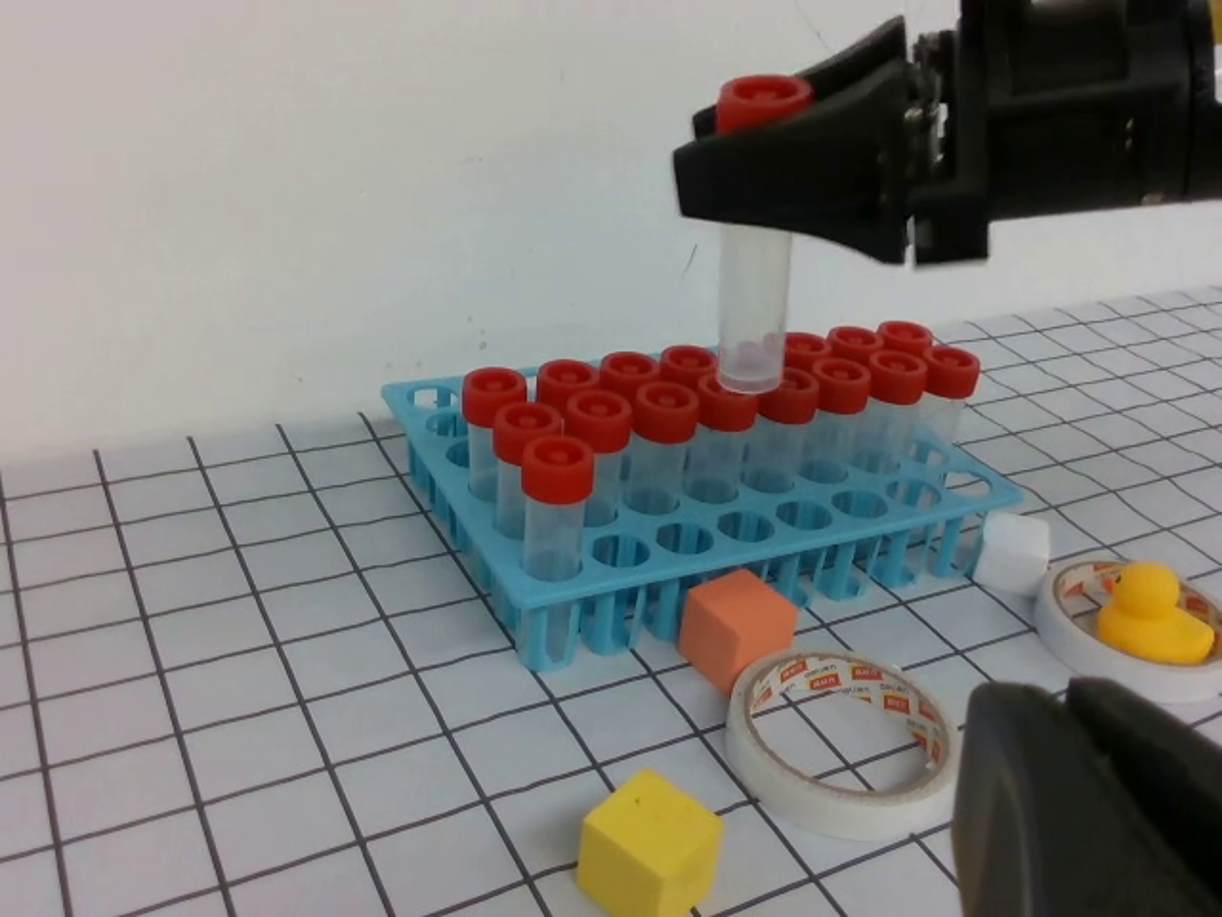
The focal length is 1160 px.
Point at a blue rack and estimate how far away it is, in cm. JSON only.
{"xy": [850, 520], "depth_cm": 54.0}
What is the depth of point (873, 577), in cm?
58.7
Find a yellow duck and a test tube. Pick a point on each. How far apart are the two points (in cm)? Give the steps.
Yellow duck: pixel (1142, 621), depth ~ 53.1 cm
Test tube: pixel (493, 386), depth ~ 50.5 cm
Gap across the image ~ 31.1 cm
Depth gap = 53.1 - 50.5 = 2.6 cm
Straight-line distance = sqrt(gap across the image**2 + depth gap**2) = sqrt(31.1**2 + 2.6**2) = 31.2 cm
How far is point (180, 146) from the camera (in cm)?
57.6
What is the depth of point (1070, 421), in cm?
77.3
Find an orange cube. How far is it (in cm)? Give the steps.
Position in the image: (736, 619)
Edges: (693, 664), (770, 587)
Apparent span = sqrt((770 - 693)**2 + (664 - 587)**2) = 109 px
Actual span ~ 4.8 cm
Depth = focal length * actual span / apparent span = 1160 * 4.8 / 109 = 51.1 cm
